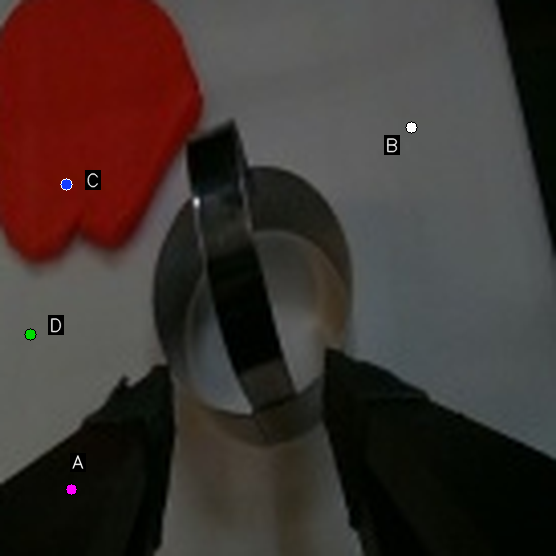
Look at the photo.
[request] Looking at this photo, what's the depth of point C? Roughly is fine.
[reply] 22 centimetres.
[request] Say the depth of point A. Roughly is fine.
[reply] 9 centimetres.
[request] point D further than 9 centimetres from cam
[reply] Yes.
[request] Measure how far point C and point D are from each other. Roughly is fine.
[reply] 4 centimetres.
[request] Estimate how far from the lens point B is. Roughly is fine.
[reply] 22 centimetres.
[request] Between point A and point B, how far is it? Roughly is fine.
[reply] 17 centimetres.
